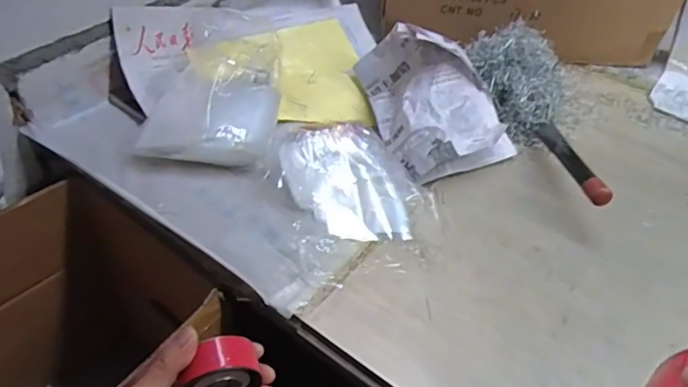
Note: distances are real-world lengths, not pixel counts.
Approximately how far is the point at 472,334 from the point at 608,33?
750 mm

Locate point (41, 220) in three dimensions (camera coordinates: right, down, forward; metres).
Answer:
(-0.421, 0.038, 0.719)

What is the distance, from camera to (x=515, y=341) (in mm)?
572

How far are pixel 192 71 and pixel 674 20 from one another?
0.924 meters

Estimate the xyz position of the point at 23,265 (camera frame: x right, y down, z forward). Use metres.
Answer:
(-0.454, 0.102, 0.730)

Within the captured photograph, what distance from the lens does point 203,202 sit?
0.676 metres

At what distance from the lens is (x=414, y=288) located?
24.19 inches

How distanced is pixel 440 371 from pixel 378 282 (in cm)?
12.5

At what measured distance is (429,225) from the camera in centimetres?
68.7

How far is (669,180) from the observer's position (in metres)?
0.796

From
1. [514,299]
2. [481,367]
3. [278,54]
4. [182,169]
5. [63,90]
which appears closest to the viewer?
[481,367]

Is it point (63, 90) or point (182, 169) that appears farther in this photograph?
point (63, 90)

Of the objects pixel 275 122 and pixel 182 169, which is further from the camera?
pixel 275 122

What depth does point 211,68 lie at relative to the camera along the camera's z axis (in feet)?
2.851

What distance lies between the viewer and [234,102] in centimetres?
77.6

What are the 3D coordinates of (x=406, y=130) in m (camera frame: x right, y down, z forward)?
(0.094, -0.096, 0.783)

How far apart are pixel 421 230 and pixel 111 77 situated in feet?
1.895

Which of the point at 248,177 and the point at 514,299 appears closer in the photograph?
the point at 514,299

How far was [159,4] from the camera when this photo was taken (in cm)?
88.6

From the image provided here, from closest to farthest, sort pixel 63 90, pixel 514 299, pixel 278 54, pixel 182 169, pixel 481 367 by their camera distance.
pixel 481 367 → pixel 514 299 → pixel 182 169 → pixel 63 90 → pixel 278 54

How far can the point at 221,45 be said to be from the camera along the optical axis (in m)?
0.888

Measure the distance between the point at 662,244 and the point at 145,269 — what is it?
76.0 centimetres

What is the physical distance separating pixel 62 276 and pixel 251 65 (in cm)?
44.2
